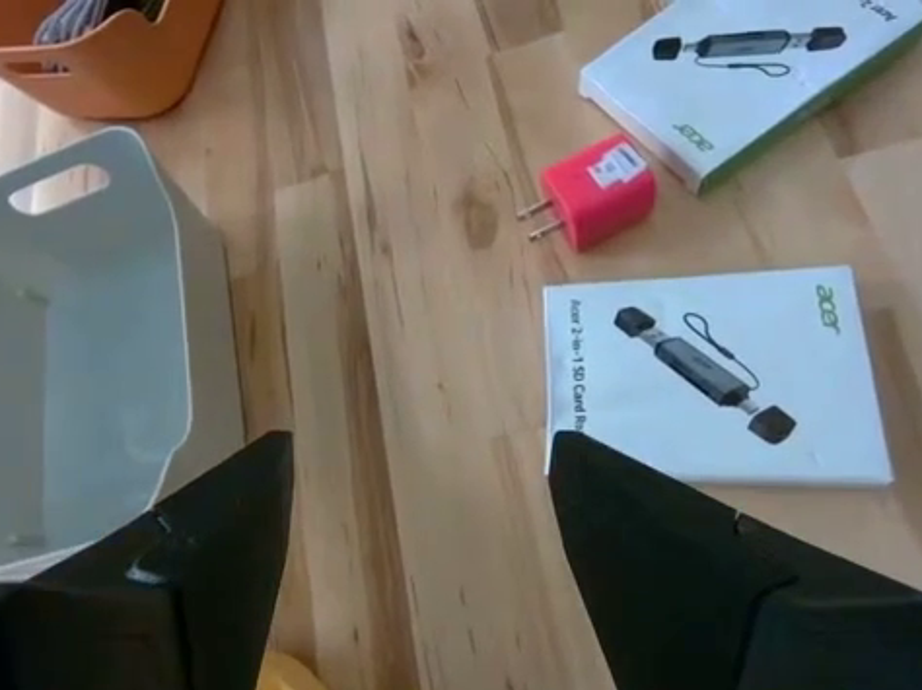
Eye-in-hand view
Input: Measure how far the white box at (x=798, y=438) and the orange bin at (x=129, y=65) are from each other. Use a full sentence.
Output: The vector from the white box at (x=798, y=438) to the orange bin at (x=129, y=65) has a length of 38.9 centimetres.
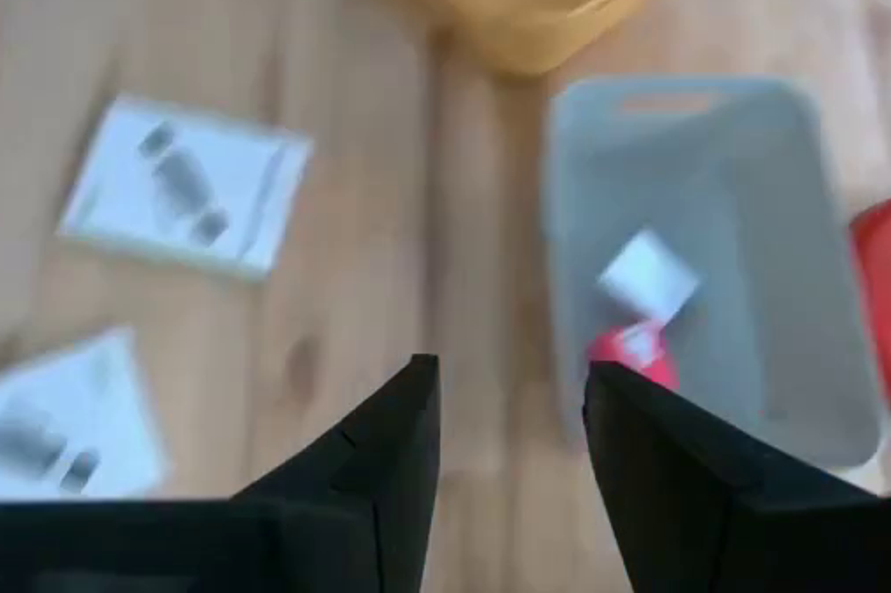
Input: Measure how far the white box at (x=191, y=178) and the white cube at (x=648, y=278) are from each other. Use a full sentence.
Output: The vector from the white box at (x=191, y=178) to the white cube at (x=648, y=278) has a length of 26.4 centimetres.
